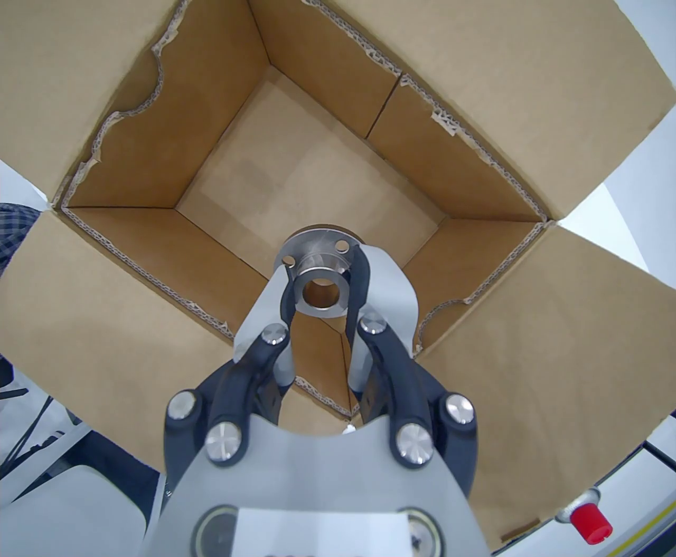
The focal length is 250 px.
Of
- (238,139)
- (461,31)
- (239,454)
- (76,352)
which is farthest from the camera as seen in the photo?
(238,139)

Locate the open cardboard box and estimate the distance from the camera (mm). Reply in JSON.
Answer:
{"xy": [475, 132], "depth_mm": 161}

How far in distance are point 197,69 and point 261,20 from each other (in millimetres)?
72

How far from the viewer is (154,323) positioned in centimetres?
19.2

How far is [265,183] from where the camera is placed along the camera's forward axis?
0.322 m

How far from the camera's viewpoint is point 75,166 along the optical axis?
0.562 ft

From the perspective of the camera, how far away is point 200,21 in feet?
0.556

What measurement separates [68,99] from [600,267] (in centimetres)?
37.6

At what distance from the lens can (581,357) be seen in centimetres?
14.3

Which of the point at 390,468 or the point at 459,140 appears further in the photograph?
the point at 459,140

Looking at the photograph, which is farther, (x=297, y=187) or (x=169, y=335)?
(x=297, y=187)

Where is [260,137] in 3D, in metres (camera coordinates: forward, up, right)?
(0.309, 0.163, -0.086)

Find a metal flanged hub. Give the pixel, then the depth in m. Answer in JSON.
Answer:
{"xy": [316, 247], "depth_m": 0.129}

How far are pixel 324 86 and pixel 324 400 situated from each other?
0.993 ft

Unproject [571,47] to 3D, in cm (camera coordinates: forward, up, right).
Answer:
(13.5, 13.9, 15.3)

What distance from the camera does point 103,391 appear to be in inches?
7.33

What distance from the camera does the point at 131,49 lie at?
0.152 meters

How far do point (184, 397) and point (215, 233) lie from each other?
0.981 ft

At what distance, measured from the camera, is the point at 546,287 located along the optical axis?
16.8 cm
